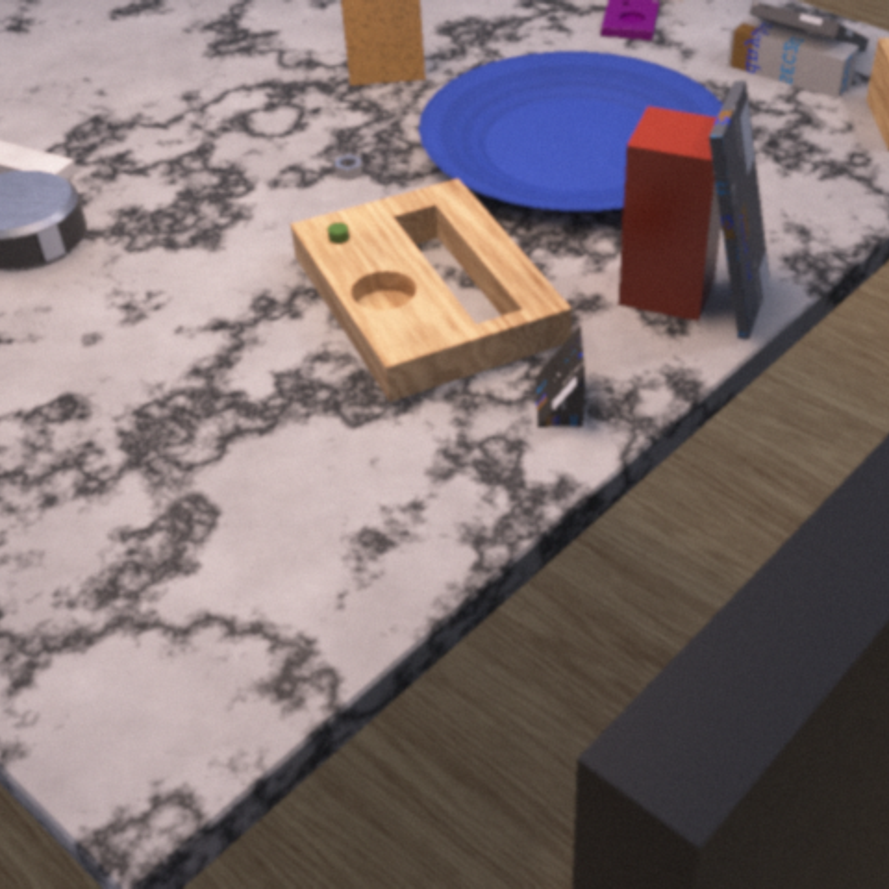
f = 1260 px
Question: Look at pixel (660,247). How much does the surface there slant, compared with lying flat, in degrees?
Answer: 90

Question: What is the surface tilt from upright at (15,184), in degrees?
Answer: 90

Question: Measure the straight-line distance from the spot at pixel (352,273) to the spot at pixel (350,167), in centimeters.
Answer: 16.6

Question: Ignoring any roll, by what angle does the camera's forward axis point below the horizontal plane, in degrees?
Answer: 43

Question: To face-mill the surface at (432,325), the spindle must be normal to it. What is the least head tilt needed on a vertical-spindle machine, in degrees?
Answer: 0

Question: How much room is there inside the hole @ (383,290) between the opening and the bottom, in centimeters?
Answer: 1.6

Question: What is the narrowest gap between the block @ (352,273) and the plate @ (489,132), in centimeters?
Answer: 0.5

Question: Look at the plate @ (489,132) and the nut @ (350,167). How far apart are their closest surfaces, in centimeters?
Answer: 4.8

